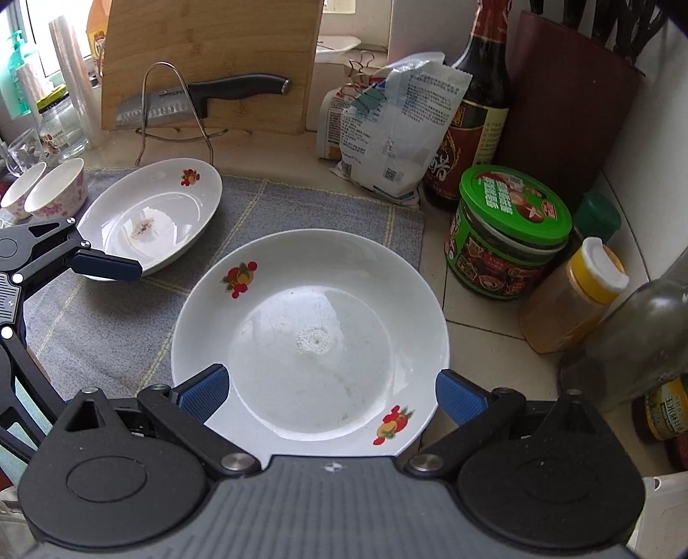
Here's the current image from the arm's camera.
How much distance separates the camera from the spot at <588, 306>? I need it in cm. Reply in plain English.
Somewhere near 17.3 cm.

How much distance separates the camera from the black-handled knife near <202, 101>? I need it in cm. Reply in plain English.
Somewhere near 30.0 cm.

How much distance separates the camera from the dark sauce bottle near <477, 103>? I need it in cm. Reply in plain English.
Somewhere near 21.2 cm.

